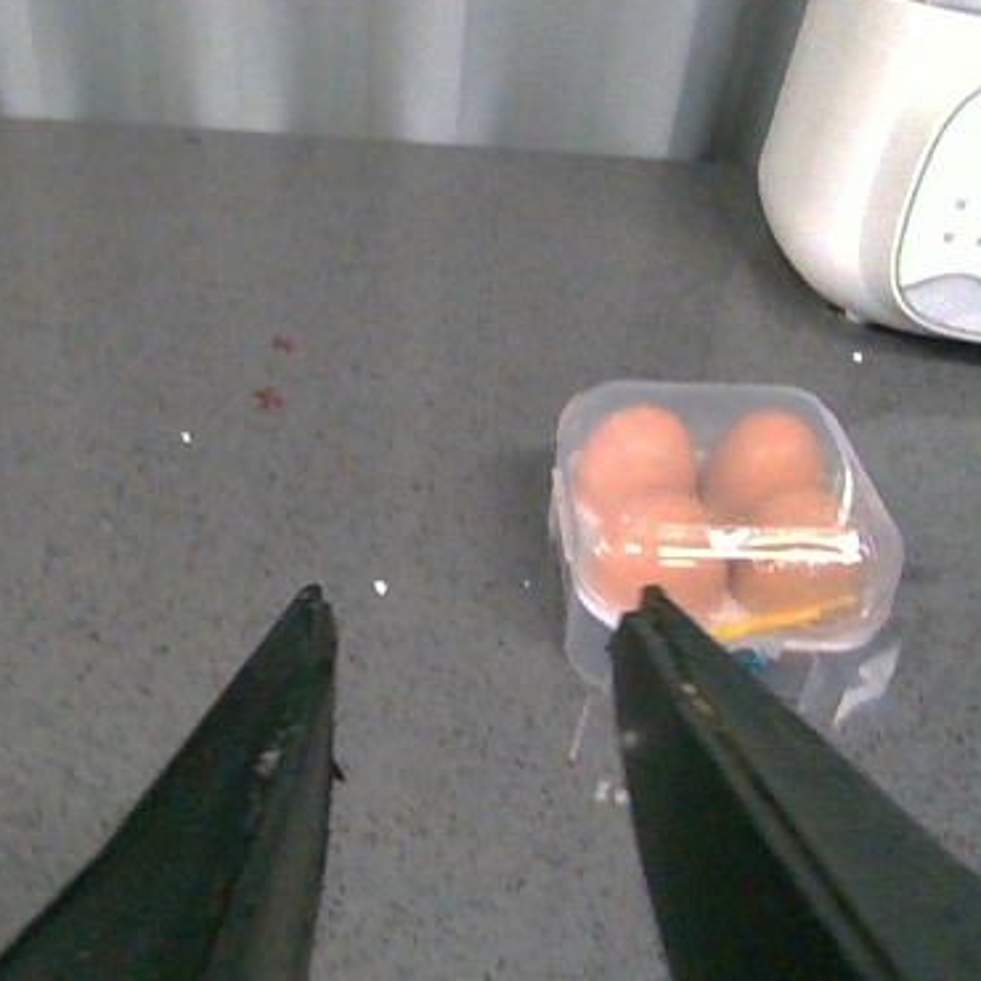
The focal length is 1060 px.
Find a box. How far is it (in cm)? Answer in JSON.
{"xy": [722, 494], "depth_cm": 36.0}
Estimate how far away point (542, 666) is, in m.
0.350
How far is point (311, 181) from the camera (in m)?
0.698
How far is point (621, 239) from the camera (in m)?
0.641
